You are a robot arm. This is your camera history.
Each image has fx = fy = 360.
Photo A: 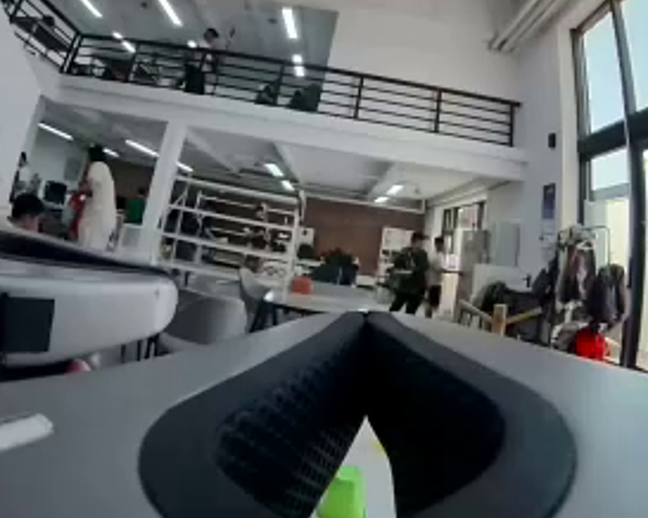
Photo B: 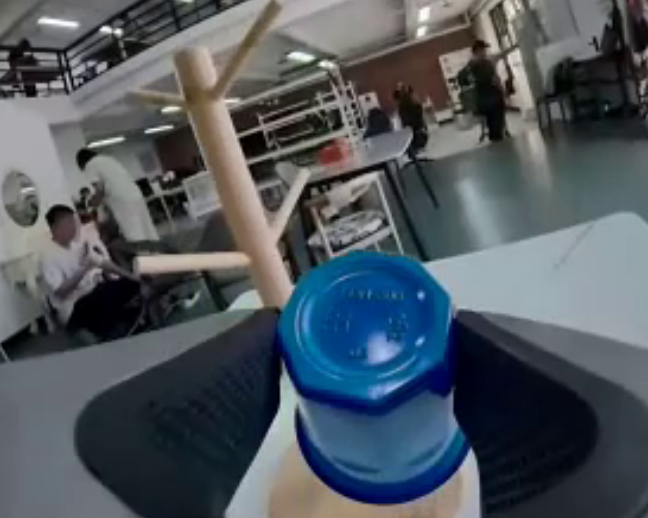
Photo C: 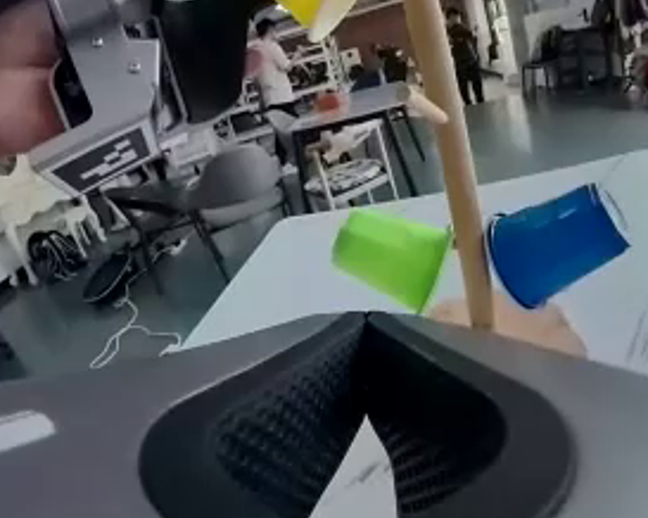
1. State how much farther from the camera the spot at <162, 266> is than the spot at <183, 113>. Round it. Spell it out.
Two hundred forty-nine centimetres.
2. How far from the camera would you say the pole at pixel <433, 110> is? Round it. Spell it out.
Eighteen centimetres.
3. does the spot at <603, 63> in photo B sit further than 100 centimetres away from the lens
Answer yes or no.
Yes.
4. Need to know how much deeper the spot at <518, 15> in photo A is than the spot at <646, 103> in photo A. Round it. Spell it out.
One hundred thirty centimetres.
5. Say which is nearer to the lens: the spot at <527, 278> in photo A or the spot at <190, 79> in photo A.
The spot at <527, 278> in photo A.
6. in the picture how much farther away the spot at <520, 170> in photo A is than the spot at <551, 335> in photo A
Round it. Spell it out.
Ninety-two centimetres.
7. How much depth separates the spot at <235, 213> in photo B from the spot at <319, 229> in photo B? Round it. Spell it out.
One hundred forty-eight centimetres.
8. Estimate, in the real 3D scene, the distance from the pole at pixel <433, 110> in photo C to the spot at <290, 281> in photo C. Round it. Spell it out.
Thirty-eight centimetres.
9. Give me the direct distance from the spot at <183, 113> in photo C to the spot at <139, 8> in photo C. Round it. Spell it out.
Six centimetres.
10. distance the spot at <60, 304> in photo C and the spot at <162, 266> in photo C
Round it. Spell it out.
Ninety centimetres.
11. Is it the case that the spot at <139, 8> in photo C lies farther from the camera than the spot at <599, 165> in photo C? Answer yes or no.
No.
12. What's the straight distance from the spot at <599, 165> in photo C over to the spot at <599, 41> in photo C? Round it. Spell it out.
Three hundred ninety centimetres.
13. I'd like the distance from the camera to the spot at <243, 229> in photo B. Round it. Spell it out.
Twenty-one centimetres.
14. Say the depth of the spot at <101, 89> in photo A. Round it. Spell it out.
Four hundred ninety-five centimetres.
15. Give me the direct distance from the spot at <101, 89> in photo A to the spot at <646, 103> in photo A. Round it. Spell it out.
Seven hundred fifty-seven centimetres.
